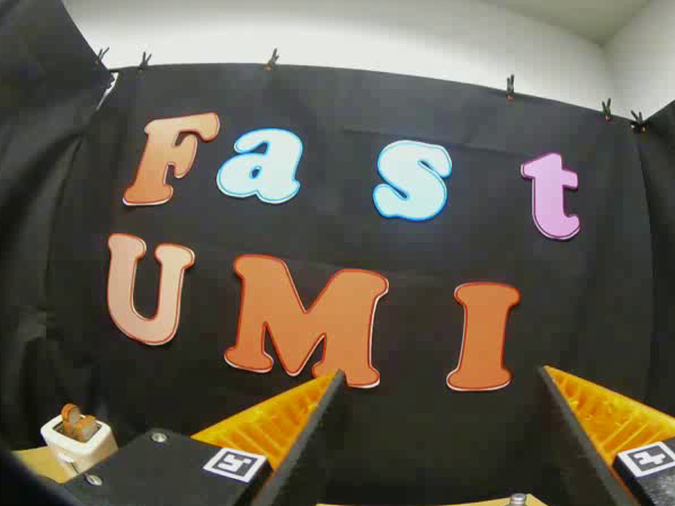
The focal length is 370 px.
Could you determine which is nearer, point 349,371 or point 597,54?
point 349,371

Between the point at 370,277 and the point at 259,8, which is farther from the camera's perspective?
the point at 259,8

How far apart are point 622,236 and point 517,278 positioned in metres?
0.422

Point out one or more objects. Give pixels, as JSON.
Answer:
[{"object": "small white holder", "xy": [72, 450]}]

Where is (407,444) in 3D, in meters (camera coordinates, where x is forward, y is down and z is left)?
(0.734, 0.506, -0.123)

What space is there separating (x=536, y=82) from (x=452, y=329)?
182.5cm

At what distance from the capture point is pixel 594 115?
971 millimetres

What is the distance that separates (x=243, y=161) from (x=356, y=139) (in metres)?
0.299

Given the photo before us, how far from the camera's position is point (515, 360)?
2.532 ft

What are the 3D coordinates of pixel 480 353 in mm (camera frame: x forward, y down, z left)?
(777, 273, -314)

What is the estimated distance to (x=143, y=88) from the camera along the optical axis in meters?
0.968

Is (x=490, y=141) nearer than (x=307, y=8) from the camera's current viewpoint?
Yes

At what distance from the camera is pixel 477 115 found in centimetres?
94.8

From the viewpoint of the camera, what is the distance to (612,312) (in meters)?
0.802

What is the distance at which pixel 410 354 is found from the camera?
0.783 metres

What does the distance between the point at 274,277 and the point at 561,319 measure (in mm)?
708

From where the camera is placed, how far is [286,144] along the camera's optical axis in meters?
0.911

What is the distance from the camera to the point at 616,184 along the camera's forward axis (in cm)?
90.3
